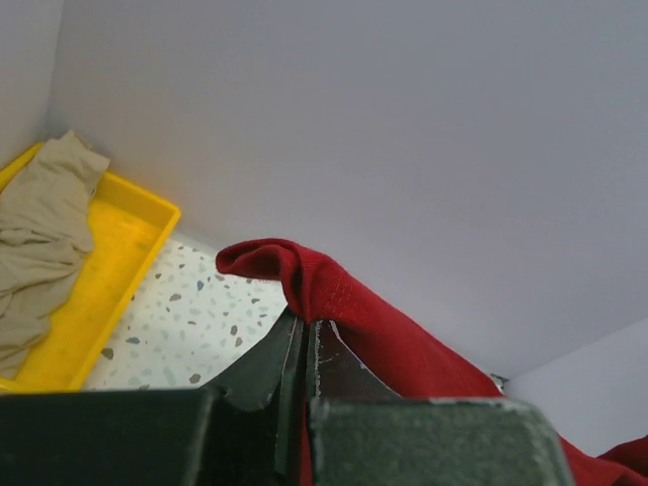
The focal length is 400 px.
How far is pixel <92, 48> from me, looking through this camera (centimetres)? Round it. Looks like 55 cm.
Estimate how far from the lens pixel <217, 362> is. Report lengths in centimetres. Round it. Roughly 65 cm.
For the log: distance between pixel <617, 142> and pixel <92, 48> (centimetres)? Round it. Best guess: 77 cm.
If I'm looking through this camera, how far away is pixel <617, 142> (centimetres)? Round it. Roughly 58 cm.
